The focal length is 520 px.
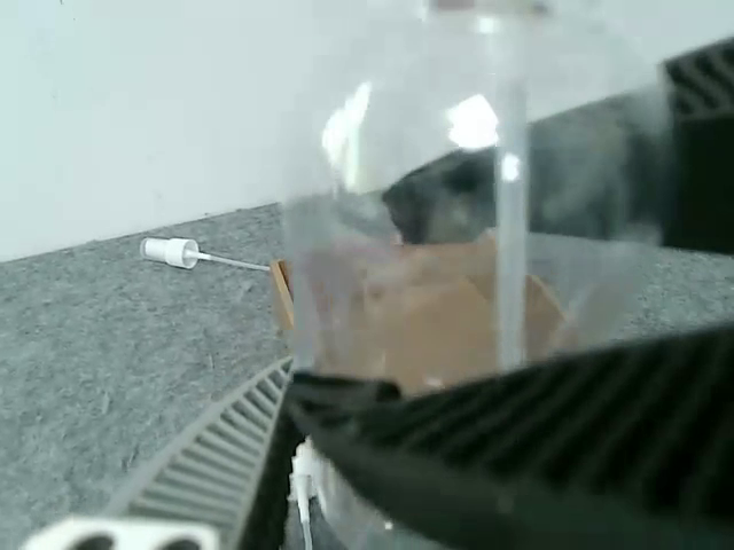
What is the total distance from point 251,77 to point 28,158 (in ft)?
0.607

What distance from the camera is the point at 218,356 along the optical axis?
0.322 meters

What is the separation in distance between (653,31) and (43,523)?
2.141ft

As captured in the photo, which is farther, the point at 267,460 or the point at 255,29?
the point at 255,29

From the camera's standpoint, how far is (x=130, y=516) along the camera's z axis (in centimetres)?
7.8

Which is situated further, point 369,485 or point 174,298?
point 174,298

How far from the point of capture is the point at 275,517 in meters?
0.091

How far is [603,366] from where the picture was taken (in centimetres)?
6.1

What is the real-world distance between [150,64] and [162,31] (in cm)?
2.6

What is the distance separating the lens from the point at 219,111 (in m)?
0.435

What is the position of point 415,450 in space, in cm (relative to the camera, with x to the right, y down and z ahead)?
(0.6, 2.1, 6.3)

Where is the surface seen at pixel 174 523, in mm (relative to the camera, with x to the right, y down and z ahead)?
(-28, 35, 76)

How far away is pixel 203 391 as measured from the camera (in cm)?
30.3

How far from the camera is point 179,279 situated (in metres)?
0.379

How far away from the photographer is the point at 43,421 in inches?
11.53

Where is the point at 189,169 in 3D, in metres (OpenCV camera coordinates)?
(-0.155, -0.100, 0.457)

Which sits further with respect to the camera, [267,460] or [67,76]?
[67,76]

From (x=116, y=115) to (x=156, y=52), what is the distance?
0.059 m

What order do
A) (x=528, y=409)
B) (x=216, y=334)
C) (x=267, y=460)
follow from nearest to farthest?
(x=528, y=409) → (x=267, y=460) → (x=216, y=334)

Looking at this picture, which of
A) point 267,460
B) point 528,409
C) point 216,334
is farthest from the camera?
point 216,334

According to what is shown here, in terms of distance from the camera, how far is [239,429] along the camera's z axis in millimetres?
96

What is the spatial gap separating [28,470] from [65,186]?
0.244 metres
